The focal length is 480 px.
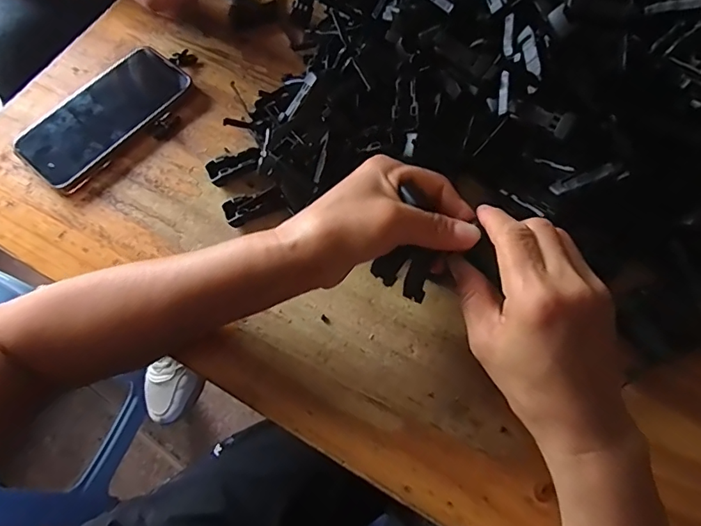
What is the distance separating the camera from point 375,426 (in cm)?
32.3

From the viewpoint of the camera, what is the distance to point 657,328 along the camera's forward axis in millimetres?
340

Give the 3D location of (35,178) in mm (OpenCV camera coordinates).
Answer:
(-258, -69, 376)

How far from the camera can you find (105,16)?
0.447m

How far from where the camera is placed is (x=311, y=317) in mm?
347

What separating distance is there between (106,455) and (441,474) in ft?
2.478

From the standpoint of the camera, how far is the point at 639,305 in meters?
0.346

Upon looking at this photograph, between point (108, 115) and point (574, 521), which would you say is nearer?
point (574, 521)

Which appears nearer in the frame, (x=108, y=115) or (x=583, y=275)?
(x=583, y=275)

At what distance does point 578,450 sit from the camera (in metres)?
0.242

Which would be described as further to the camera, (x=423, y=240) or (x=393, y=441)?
(x=393, y=441)

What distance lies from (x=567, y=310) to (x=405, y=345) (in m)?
0.132

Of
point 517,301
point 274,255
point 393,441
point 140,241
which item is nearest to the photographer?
point 517,301

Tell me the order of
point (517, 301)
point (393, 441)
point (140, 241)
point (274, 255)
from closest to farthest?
point (517, 301), point (274, 255), point (393, 441), point (140, 241)

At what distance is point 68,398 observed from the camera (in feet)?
3.336

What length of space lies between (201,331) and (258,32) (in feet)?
0.985

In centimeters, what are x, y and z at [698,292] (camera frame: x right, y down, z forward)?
(24.1, 1.9, 34.1)

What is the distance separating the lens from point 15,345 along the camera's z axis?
0.280 m

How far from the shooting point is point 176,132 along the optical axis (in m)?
0.398

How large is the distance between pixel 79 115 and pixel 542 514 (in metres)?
0.450

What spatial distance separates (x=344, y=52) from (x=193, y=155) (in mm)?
151

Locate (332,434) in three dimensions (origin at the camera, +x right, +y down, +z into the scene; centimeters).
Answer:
(-1.2, 11.0, 32.0)

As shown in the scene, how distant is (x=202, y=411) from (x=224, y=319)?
2.635ft
